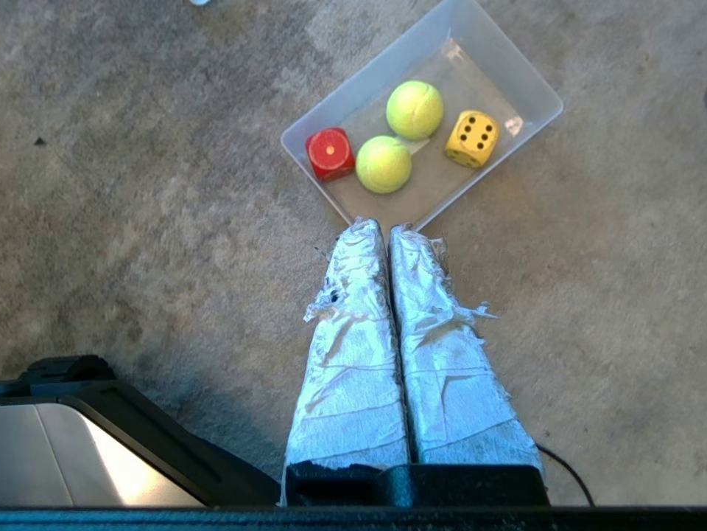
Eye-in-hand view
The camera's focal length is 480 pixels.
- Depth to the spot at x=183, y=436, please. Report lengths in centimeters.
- The camera is 41.3 cm from the spot at x=183, y=436.
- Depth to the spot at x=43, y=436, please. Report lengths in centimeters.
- The camera is 34.6 cm from the spot at x=43, y=436.
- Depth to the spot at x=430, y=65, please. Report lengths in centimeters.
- The camera is 59.6 cm from the spot at x=430, y=65.
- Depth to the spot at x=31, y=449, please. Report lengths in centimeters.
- The camera is 34.6 cm from the spot at x=31, y=449.
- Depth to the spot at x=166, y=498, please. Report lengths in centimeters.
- The camera is 35.2 cm from the spot at x=166, y=498.
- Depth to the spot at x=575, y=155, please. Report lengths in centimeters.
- The camera is 59.4 cm from the spot at x=575, y=155.
